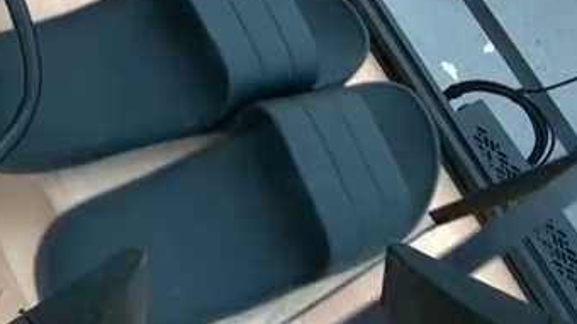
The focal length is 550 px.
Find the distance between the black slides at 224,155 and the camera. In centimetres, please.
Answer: 29.3 cm
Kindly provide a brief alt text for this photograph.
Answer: A pair of dark slide sandals on a pale surface beside equipment and cables.
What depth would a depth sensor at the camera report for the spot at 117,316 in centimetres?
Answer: 8.0 cm
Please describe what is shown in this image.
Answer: The image shows a pair of dark slide sandals lying side by side on a light-coloured surface, with dark gripper parts at the lower edge and black cables and dark perforated equipment to the right.
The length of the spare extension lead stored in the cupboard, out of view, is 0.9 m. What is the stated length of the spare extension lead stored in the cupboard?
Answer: 0.9 m
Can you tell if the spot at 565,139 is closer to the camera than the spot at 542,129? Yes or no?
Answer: no
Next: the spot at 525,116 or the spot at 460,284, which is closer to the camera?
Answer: the spot at 460,284
